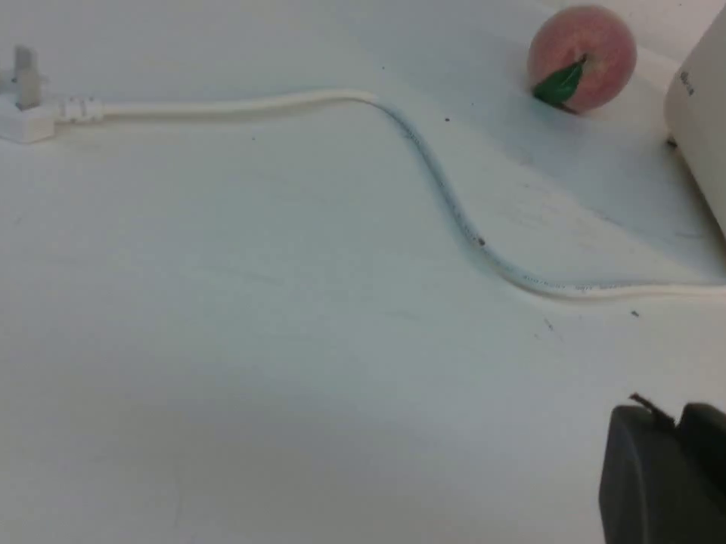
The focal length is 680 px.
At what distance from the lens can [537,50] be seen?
0.500m

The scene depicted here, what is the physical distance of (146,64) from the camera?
0.349 m

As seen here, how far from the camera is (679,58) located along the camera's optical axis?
2.345 ft

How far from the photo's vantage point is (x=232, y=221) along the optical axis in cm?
29.4

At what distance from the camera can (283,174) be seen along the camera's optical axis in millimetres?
331

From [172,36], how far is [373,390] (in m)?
0.236

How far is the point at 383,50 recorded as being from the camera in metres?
0.470

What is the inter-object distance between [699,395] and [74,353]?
0.280 m

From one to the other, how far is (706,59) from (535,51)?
12.3 cm

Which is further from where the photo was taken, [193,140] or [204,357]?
[193,140]

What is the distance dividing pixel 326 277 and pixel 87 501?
0.427ft

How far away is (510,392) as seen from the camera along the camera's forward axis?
0.281 m

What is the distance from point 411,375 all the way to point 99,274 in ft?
0.395

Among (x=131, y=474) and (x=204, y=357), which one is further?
(x=204, y=357)

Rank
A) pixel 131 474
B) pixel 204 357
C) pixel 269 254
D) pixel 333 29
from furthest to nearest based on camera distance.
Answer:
pixel 333 29 > pixel 269 254 > pixel 204 357 > pixel 131 474

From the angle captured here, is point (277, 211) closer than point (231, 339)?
No

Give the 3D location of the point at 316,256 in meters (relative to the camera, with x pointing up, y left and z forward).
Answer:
(0.007, 0.020, 0.297)

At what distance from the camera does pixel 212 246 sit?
27.9cm

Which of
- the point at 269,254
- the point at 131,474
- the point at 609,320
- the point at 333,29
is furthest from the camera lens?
the point at 333,29

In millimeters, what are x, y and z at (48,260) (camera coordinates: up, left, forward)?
(4, 109, 245)

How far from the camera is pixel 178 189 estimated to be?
0.296 meters

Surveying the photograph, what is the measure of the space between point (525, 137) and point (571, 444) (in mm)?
252

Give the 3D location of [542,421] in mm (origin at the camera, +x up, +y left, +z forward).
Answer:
(-62, -74, 276)
